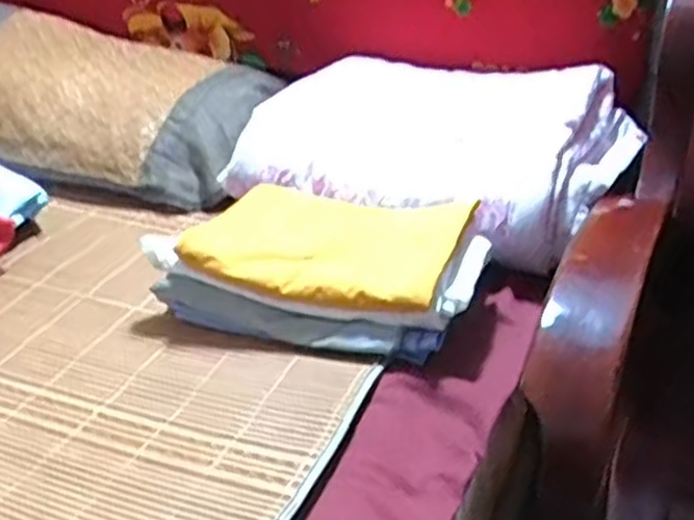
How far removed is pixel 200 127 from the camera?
1103 millimetres

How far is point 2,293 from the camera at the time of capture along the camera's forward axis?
90.1cm

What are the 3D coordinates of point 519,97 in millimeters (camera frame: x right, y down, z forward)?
(221, -209, 1022)

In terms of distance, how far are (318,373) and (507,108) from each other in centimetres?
48.1

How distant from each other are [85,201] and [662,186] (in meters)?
0.76

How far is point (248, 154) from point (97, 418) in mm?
415

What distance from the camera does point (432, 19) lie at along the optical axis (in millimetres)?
1201

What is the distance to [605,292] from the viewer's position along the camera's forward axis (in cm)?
67.9

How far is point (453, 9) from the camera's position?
3.747 ft

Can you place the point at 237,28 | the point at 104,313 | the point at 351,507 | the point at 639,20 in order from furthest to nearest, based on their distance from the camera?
the point at 237,28
the point at 639,20
the point at 104,313
the point at 351,507

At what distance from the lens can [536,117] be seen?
0.98 metres

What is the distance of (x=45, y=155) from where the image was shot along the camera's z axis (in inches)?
44.18

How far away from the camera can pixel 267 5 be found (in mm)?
1265

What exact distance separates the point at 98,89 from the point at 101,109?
53 millimetres

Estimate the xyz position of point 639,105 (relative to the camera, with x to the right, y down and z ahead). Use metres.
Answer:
(0.405, -0.214, 1.097)

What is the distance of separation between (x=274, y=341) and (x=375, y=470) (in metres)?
0.19

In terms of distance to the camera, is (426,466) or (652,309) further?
(652,309)

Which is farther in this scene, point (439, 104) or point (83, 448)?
point (439, 104)

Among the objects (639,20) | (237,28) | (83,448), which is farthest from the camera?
(237,28)

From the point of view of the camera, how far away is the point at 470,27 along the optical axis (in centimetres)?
115.6

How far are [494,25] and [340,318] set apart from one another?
602 millimetres

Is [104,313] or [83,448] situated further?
[104,313]

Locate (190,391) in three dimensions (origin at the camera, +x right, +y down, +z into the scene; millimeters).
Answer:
(-139, 117, 726)
